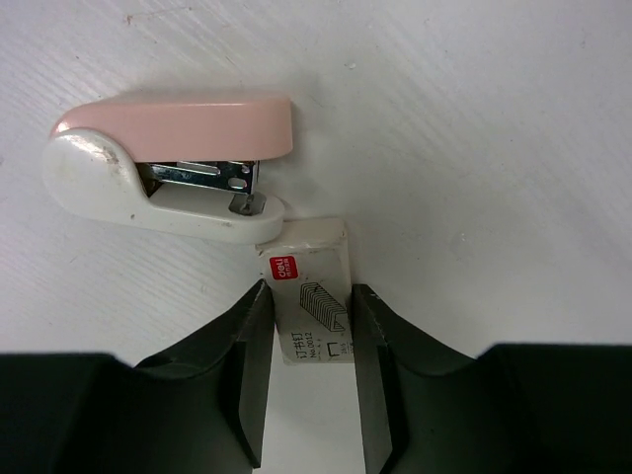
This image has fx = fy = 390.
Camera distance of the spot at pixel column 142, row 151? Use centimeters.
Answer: 10.2
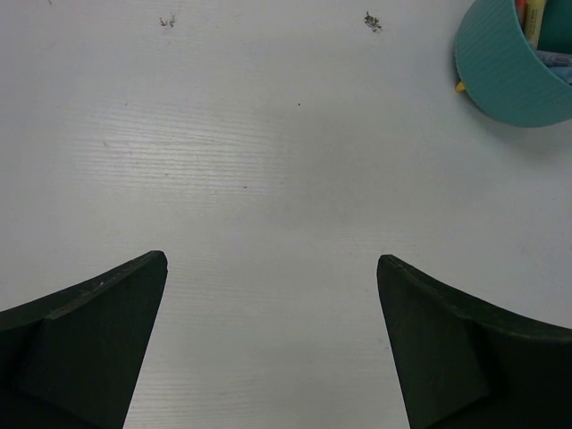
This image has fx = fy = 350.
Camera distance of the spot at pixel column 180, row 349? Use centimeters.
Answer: 29.5
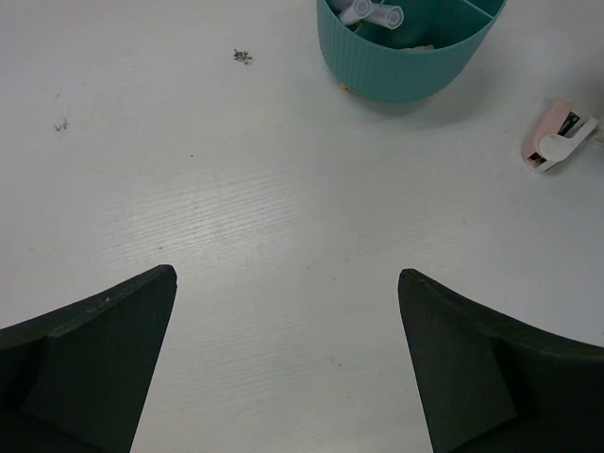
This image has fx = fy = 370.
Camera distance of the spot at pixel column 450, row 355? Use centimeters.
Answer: 9.9
